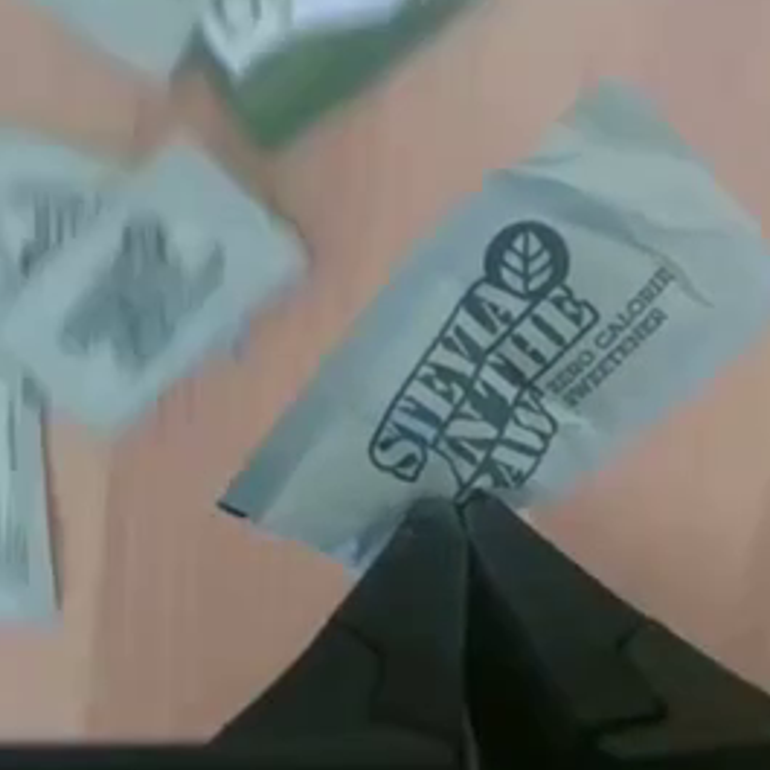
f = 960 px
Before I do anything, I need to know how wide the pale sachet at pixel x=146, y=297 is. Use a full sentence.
For the pale sachet at pixel x=146, y=297, the width is 0.034 m.
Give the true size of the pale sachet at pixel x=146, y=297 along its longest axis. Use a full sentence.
Taking its longest dimension, the pale sachet at pixel x=146, y=297 measures about 0.060 m.
